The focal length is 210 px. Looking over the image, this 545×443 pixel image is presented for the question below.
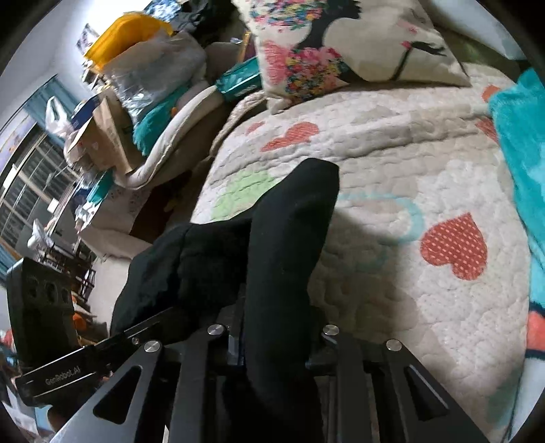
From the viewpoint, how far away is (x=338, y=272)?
0.17 meters

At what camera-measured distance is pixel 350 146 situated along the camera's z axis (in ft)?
0.69

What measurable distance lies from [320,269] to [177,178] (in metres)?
1.27

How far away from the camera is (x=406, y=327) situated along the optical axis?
116 millimetres

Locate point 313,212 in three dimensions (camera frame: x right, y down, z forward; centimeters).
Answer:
(2.3, -1.1, 10.6)

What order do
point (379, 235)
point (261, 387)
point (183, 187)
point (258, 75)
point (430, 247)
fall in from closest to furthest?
point (261, 387)
point (430, 247)
point (379, 235)
point (258, 75)
point (183, 187)

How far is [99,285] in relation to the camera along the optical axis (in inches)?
59.24

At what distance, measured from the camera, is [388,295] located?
0.14 m

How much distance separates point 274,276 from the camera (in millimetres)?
89

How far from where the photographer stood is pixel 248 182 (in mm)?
289

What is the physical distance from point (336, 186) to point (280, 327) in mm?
85

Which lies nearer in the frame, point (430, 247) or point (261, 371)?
point (261, 371)

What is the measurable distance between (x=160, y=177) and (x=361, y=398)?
0.73 m

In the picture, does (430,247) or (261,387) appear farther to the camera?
(430,247)

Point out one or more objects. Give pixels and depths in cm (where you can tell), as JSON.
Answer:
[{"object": "black pants", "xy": [285, 245], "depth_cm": 9.6}, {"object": "yellow bin", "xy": [129, 34]}]

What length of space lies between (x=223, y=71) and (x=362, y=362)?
85.1 cm

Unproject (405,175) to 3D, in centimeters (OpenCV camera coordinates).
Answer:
(13.5, -5.8, 17.0)

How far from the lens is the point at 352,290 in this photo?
0.15 meters
